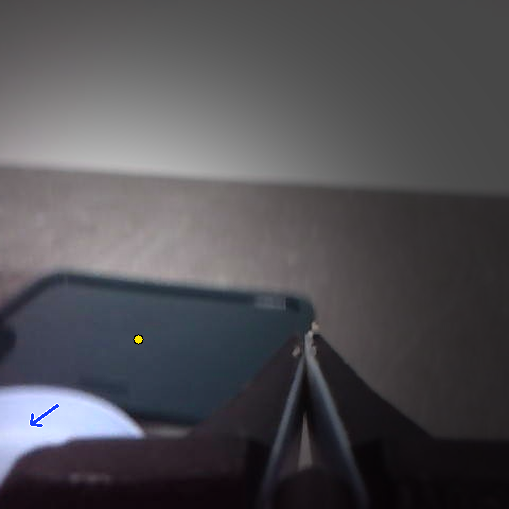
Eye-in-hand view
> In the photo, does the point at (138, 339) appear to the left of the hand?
Yes
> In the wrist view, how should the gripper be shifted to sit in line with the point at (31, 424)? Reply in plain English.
6.1 in left and 4.6 in down to line up with the point at (31, 424).
